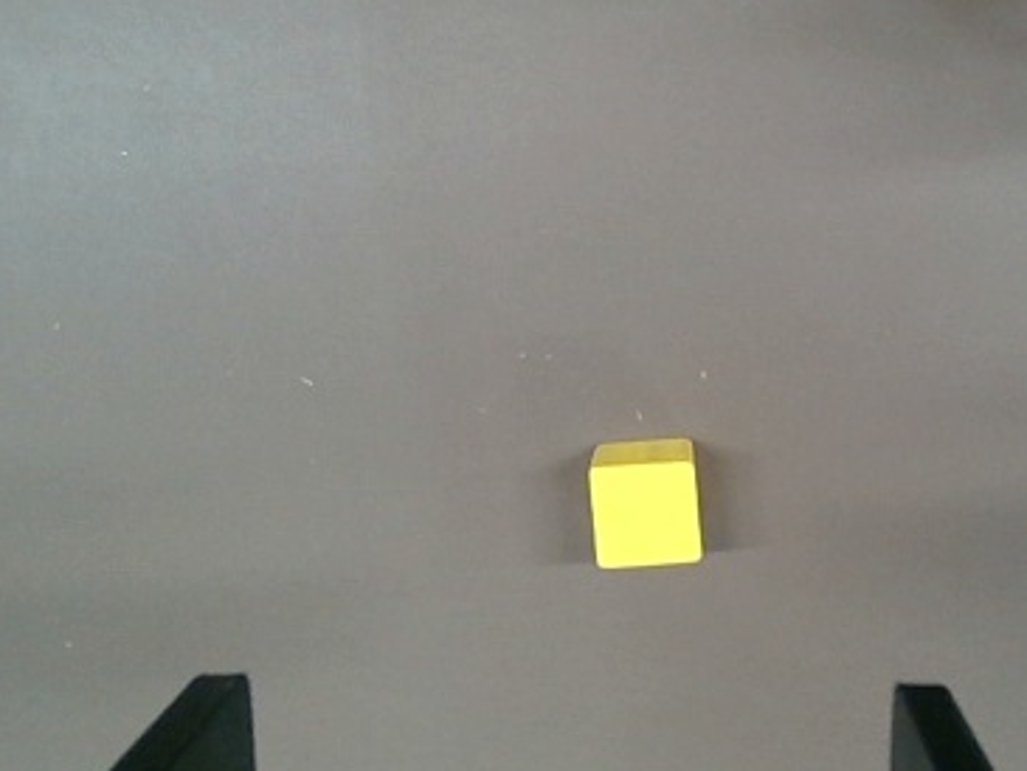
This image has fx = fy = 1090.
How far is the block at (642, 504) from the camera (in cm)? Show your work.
Real size ~ 5.1 cm
Edges: (589, 509), (698, 499)
Apparent size = sqrt((698 - 589)**2 + (509 - 499)**2) = 109 px
Distance from the camera = focal length * real size / apparent size = 1090 * 5.1 / 109 = 51.0 cm
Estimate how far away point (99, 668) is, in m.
0.572
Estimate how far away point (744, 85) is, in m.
0.523
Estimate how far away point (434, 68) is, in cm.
52.5
